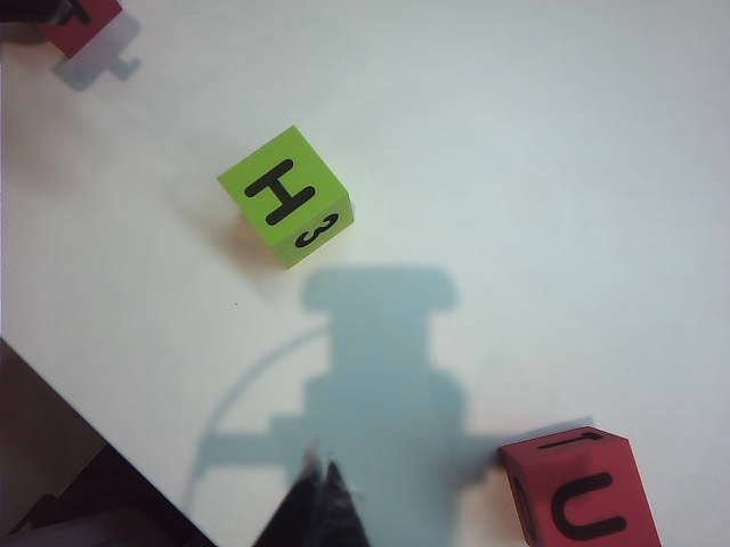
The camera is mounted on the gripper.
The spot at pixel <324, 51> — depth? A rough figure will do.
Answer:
35 cm
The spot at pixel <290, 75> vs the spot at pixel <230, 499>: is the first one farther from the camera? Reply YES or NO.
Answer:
YES
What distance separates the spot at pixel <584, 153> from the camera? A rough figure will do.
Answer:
33 cm
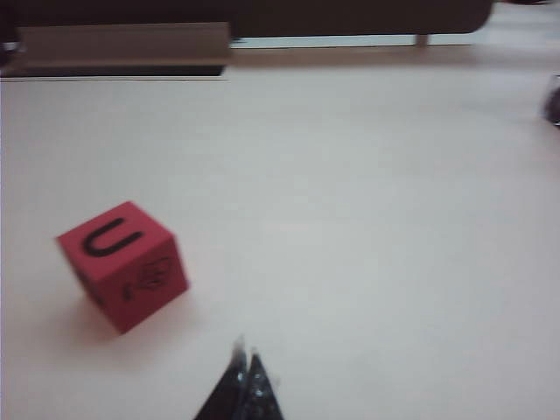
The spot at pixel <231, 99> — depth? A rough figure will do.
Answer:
53 cm
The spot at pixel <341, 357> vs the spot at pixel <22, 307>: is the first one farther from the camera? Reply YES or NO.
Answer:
NO
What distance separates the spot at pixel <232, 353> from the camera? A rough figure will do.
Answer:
23 cm
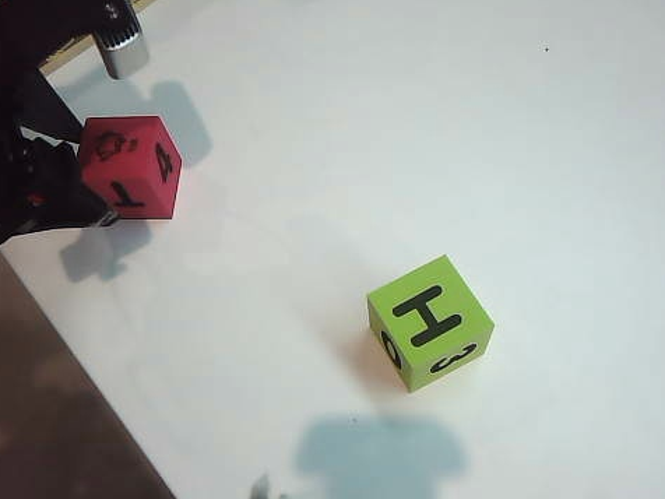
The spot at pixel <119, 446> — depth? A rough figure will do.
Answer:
113 cm
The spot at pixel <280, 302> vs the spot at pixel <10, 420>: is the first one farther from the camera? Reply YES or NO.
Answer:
NO
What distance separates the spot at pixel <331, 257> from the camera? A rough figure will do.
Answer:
42 cm
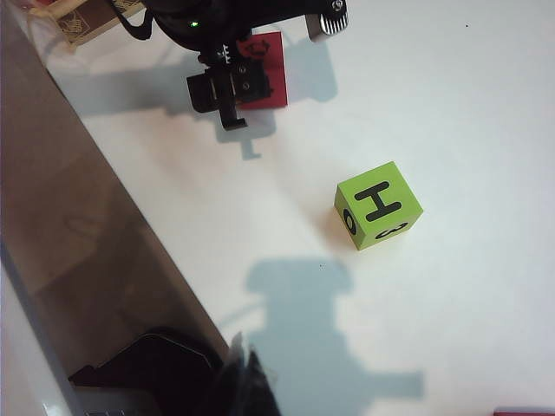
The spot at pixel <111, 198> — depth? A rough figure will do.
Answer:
123 cm
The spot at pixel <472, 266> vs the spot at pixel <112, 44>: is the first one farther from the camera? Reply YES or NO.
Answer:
NO
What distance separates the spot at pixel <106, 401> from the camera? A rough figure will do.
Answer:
65 cm
